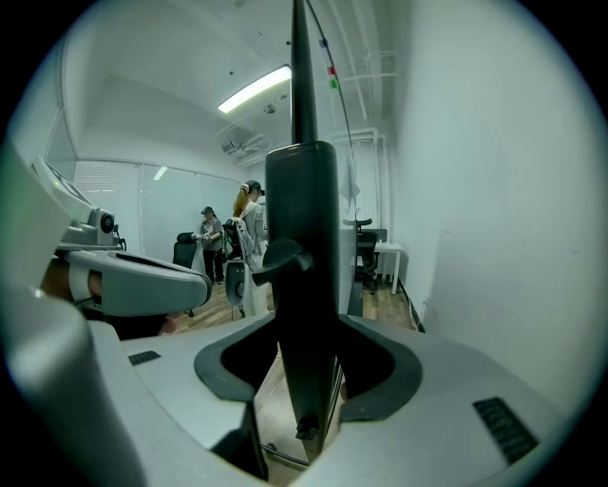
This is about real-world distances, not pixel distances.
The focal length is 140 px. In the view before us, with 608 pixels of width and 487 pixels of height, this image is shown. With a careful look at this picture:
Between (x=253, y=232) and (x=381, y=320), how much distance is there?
70.37 inches

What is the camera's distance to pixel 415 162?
1.429 meters

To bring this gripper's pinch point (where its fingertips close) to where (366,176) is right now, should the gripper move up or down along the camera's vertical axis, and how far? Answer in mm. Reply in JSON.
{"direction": "up", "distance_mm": 1419}

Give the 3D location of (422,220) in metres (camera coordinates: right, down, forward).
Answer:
(1.383, -0.265, 1.413)

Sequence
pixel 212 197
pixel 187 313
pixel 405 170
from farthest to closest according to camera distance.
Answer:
1. pixel 212 197
2. pixel 405 170
3. pixel 187 313

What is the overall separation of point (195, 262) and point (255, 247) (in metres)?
2.199

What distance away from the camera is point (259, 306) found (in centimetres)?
158.5

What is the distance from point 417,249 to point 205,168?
4301mm

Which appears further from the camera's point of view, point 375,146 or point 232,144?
point 232,144

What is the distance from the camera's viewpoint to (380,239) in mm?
2546

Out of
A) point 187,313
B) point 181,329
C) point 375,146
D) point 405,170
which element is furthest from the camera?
point 375,146

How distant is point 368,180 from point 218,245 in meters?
3.410

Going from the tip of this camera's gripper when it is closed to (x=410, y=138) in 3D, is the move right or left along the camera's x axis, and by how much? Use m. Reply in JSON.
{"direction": "right", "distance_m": 1.432}

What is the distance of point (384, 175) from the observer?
2.515m

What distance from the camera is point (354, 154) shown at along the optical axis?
8.868 feet

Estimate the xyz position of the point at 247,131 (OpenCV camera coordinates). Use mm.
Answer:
(-1622, -3109, 3276)

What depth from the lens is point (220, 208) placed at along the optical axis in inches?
124.93

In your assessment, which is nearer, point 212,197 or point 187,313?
point 187,313

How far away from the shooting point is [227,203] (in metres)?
3.342

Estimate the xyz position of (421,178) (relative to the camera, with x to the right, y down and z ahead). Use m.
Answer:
(1.360, -0.753, 1.329)

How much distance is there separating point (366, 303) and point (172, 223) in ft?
12.121

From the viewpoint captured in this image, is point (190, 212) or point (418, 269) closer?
point (418, 269)

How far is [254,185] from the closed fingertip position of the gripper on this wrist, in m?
1.661

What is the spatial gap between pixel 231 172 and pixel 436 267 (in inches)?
174.84

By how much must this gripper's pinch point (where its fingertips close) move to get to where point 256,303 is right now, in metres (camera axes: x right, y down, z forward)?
(-0.575, 0.671, 1.463)

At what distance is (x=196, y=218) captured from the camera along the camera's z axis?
264.0 centimetres

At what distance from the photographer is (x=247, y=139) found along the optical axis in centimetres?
343.4
